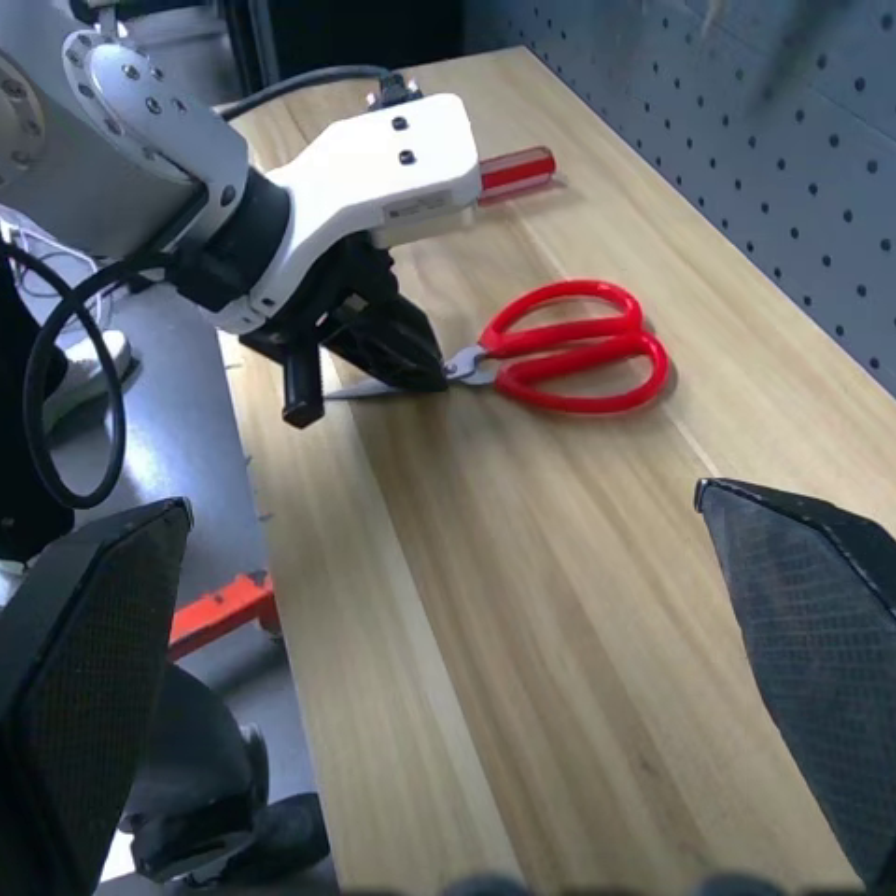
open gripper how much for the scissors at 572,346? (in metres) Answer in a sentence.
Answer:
A gripper closing on the scissors at 572,346 needs an opening of about 0.092 metres.
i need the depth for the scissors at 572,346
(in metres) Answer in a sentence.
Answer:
The scissors at 572,346 lies at roughly 0.358 metres from the camera.
